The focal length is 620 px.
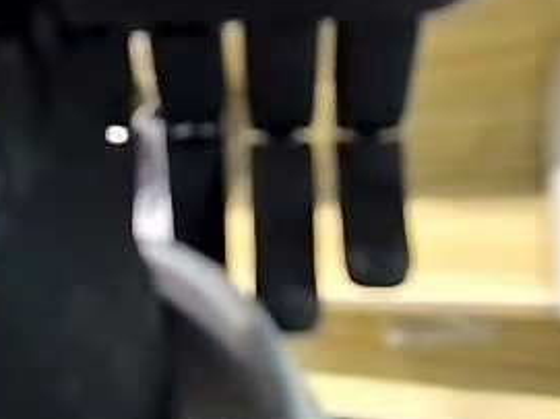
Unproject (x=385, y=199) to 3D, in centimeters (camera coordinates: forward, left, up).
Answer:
(12.8, -2.2, 0.2)

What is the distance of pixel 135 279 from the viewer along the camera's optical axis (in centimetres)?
7.2

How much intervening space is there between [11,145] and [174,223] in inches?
3.07

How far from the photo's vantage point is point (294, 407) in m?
0.095

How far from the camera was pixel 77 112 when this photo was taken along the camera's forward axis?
0.200 feet

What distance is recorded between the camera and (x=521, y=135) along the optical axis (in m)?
0.387

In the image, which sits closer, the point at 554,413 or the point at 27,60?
the point at 27,60

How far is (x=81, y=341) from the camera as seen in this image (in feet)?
0.218

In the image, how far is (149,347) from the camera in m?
0.077

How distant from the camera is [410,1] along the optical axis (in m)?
0.063

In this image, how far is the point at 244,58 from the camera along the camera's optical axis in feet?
0.437

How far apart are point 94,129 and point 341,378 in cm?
49.6

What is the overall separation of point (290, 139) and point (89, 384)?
0.076 metres

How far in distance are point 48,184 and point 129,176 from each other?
13 millimetres

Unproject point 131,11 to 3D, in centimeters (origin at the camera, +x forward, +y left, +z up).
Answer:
(5.9, 1.5, 2.0)

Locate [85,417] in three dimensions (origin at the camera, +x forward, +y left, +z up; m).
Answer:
(0.071, 0.022, -0.023)

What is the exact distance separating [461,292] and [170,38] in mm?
267

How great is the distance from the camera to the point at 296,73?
12.3 cm

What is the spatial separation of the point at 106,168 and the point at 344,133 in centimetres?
7.6
